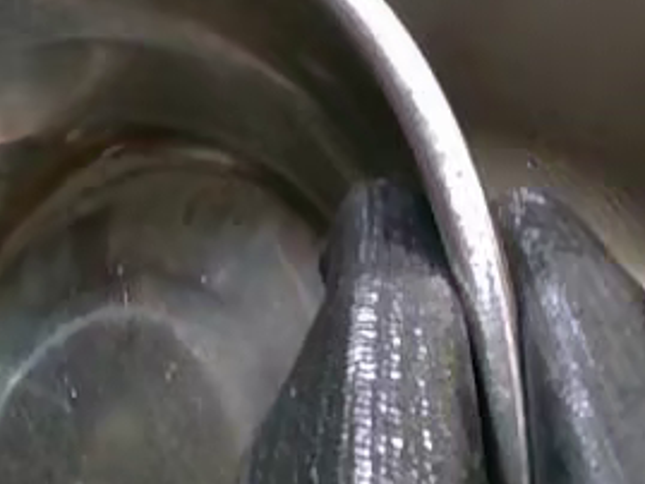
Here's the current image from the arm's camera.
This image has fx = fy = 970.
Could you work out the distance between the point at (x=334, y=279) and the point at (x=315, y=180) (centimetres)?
5.7 cm
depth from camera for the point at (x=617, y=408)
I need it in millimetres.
65 mm
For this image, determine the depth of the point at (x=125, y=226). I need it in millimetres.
167 mm
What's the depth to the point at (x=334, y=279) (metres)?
0.081 m
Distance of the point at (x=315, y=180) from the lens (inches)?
5.4 in
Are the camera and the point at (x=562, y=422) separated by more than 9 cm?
no
